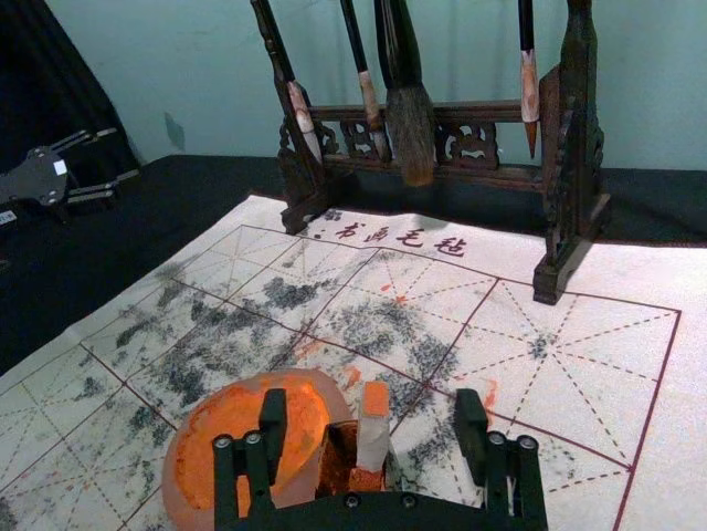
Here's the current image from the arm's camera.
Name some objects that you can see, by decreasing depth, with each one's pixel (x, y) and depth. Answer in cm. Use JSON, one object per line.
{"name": "calligraphy brush", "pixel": [265, 17], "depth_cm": 33.5}
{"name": "calligraphy brush", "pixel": [375, 120], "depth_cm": 32.4}
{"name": "calligraphy brush", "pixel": [410, 112], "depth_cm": 28.0}
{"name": "dark wooden brush rack", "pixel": [570, 184], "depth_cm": 24.7}
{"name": "orange paint dish", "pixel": [314, 401], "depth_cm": 23.5}
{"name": "calligraphy brush", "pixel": [529, 76], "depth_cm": 23.0}
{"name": "white calligraphy felt mat", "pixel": [609, 379], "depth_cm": 21.1}

